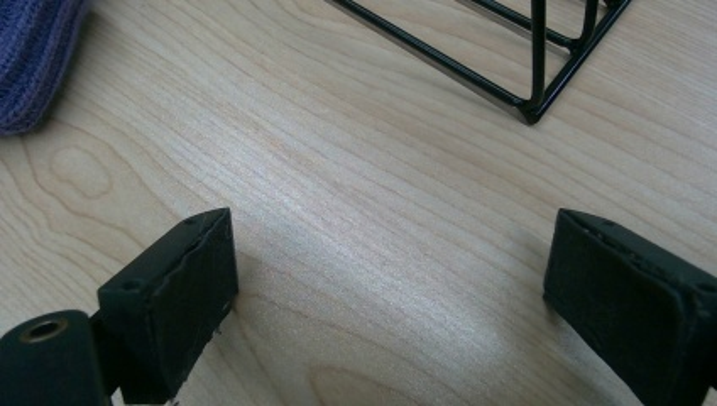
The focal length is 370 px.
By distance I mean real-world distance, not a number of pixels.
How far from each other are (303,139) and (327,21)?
52 mm

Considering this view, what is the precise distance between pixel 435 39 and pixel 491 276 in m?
0.086

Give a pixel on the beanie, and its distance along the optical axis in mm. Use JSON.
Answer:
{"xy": [32, 58], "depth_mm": 116}

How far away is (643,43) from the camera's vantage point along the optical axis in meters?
0.131

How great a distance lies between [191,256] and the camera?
0.067m

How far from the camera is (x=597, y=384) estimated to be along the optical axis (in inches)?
3.53

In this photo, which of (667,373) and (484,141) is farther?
(484,141)

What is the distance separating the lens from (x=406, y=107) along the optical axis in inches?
4.79

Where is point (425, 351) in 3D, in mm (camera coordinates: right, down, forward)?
(17, 38, 93)

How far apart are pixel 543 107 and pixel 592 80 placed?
0.080 ft

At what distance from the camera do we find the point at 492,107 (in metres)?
0.121

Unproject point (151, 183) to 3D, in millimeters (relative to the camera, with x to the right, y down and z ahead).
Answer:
(-63, -6, 112)

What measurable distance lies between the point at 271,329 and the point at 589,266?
0.246ft

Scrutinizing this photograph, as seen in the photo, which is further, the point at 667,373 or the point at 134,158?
the point at 134,158

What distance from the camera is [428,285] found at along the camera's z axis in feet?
0.326

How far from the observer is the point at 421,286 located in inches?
3.91

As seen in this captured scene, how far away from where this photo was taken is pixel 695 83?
0.406 ft

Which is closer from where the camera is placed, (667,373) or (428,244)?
(667,373)
